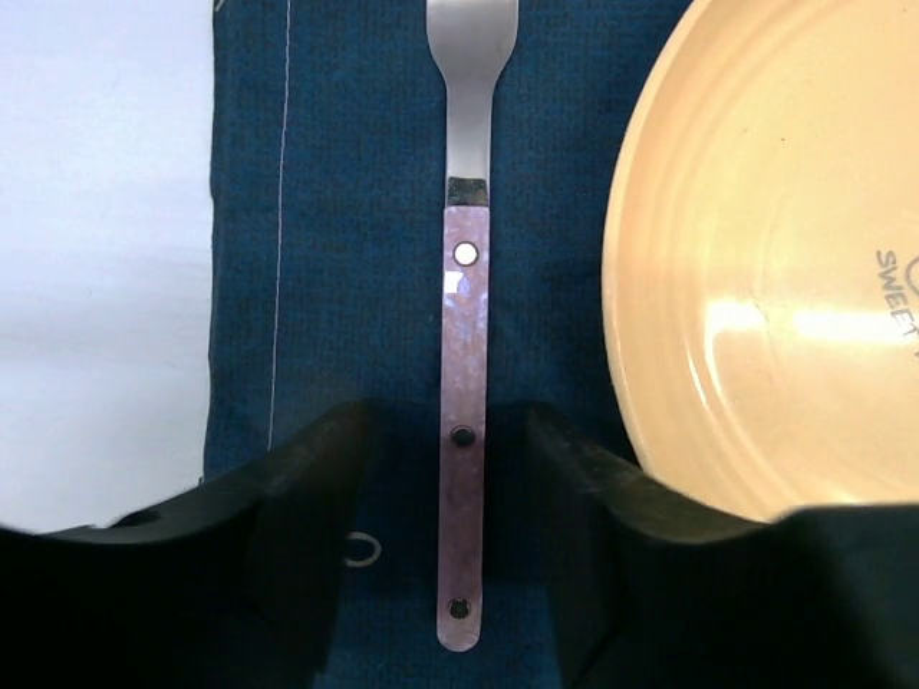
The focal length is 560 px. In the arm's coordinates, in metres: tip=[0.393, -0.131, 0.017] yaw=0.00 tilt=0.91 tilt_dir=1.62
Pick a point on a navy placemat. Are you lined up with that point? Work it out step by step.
Navy placemat: at (330, 108)
Going straight down, the gripper lands at: (441, 413)
Error right in the picture ~ -0.029 m
Error up in the picture ~ 0.081 m
Picture right, in the arm's axes = (cos(yaw), sin(yaw)) = (cos(0.00), sin(0.00)) = (1.000, 0.000)
Picture up, in the arm's axes = (-sin(yaw), cos(yaw)) = (0.000, 1.000)
Move = error right * picture right + error up * picture up = -0.029 * (1.000, 0.000) + 0.081 * (0.000, 1.000) = (-0.029, 0.081) m
Target = tip + move = (0.393, -0.131) + (-0.029, 0.081) = (0.364, -0.050) m
Distance to move = sqrt((-0.029)**2 + 0.081**2) = 0.086 m
Lined up (within 0.02 m)? 0.086 >= 0.02, so no
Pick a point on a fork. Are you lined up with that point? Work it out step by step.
Fork: at (470, 32)
Going straight down, the gripper lands at: (441, 413)
Error right in the picture ~ 0.008 m
Error up in the picture ~ 0.100 m
Picture right, in the arm's axes = (cos(yaw), sin(yaw)) = (cos(0.00), sin(0.00)) = (1.000, 0.000)
Picture up, in the arm's axes = (-sin(yaw), cos(yaw)) = (0.000, 1.000)
Move = error right * picture right + error up * picture up = 0.008 * (1.000, 0.000) + 0.100 * (0.000, 1.000) = (0.008, 0.100) m
Target = tip + move = (0.393, -0.131) + (0.008, 0.100) = (0.401, -0.031) m
Distance to move = sqrt(0.008**2 + 0.100**2) = 0.100 m
Lined up (within 0.02 m)? 0.100 >= 0.02, so no
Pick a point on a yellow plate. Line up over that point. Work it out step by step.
Yellow plate: at (761, 247)
Going straight down, the gripper lands at: (441, 413)
Error right in the picture ~ 0.080 m
Error up in the picture ~ 0.042 m
Picture right, in the arm's axes = (cos(yaw), sin(yaw)) = (cos(0.00), sin(0.00)) = (1.000, 0.000)
Picture up, in the arm's axes = (-sin(yaw), cos(yaw)) = (0.000, 1.000)
Move = error right * picture right + error up * picture up = 0.080 * (1.000, 0.000) + 0.042 * (0.000, 1.000) = (0.080, 0.042) m
Target = tip + move = (0.393, -0.131) + (0.080, 0.042) = (0.473, -0.089) m
Distance to move = sqrt(0.080**2 + 0.042**2) = 0.090 m
Lined up to begin with (within 0.02 m)? 0.090 >= 0.02, so no
